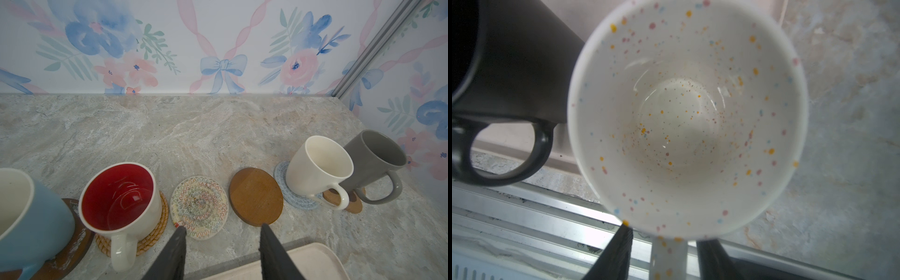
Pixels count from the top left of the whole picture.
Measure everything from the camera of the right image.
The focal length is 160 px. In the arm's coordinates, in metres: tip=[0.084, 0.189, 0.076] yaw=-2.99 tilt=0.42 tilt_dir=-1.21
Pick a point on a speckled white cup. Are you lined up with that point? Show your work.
Speckled white cup: pixel (684, 116)
Going straight down, the gripper lands at: (668, 188)
Error right in the image ≈ 0.017 m
Error up in the image ≈ 0.068 m
Image right, in the arm's axes = (cos(yaw), sin(yaw)) = (cos(-2.99), sin(-2.99)) = (-0.989, -0.151)
Image up, in the arm's axes = (-sin(yaw), cos(yaw)) = (0.151, -0.989)
Move = error right · image right + error up · image up = 0.017 · (-0.989, -0.151) + 0.068 · (0.151, -0.989) = (-0.007, -0.070) m
New position = tip + move = (0.084, 0.189) + (-0.007, -0.070) = (0.077, 0.119) m
Distance to move = √((-0.007)² + (-0.070)²) = 0.070 m
Lined up (within 0.02 m)? 0.070 ≥ 0.02, so no
